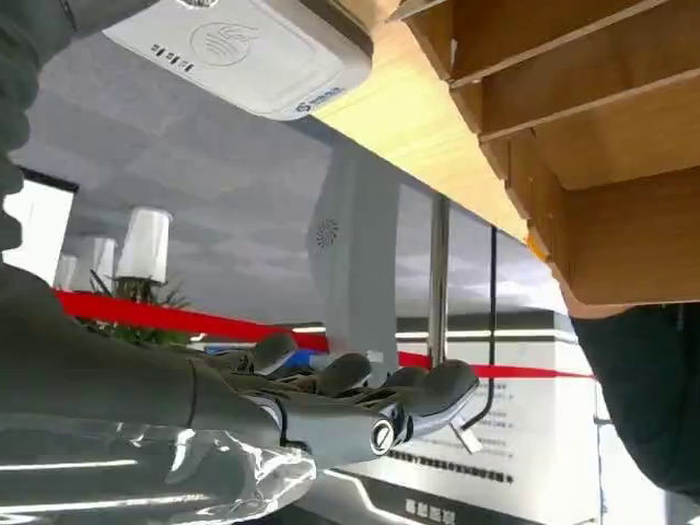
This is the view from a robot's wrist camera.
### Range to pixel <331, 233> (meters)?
1.34 m

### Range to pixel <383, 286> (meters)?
1.34 m

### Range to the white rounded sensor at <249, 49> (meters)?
0.23 m

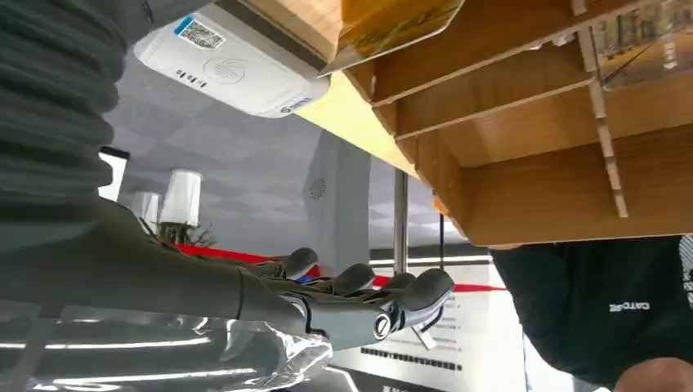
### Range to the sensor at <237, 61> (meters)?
0.24 m

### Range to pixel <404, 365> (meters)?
5.27 m

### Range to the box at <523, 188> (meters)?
0.24 m

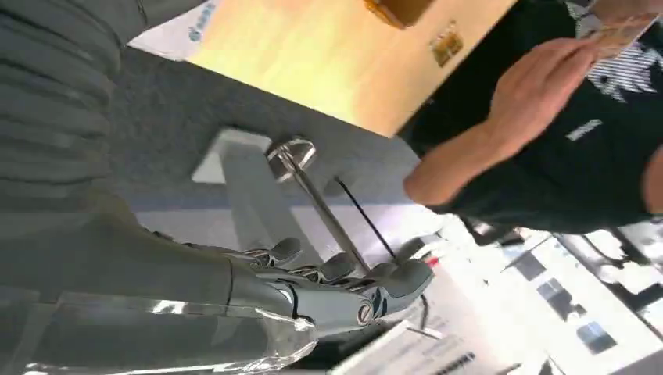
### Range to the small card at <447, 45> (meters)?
0.57 m

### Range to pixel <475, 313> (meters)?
4.58 m

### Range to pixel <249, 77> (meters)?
0.39 m

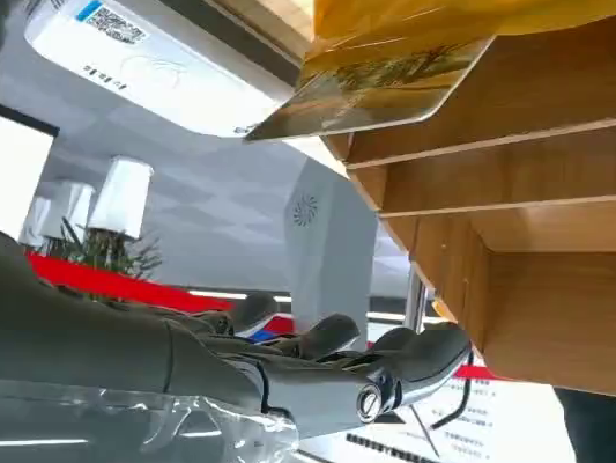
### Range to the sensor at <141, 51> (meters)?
0.22 m

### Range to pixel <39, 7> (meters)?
0.21 m

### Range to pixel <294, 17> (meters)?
0.23 m

